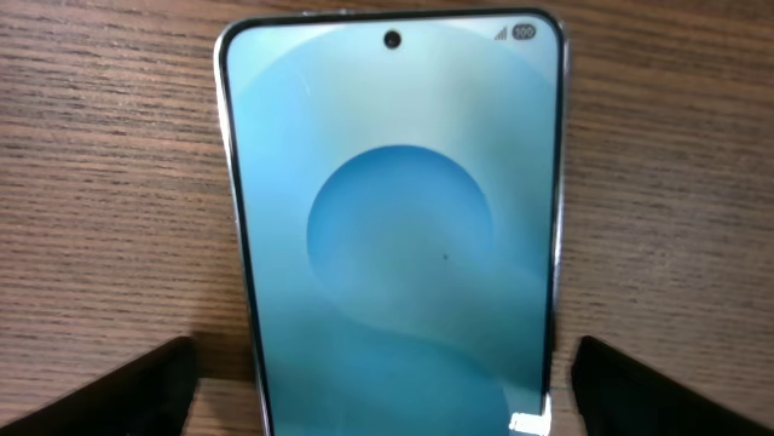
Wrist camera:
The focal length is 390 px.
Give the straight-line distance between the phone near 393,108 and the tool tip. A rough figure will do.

2 in in a straight line.

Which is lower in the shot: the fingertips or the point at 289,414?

The point at 289,414 is lower in the shot.

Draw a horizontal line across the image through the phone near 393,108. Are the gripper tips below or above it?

The gripper tips appear below the phone near 393,108 in the image.

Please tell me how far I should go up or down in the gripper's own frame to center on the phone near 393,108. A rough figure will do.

Move the gripper 2 in up.

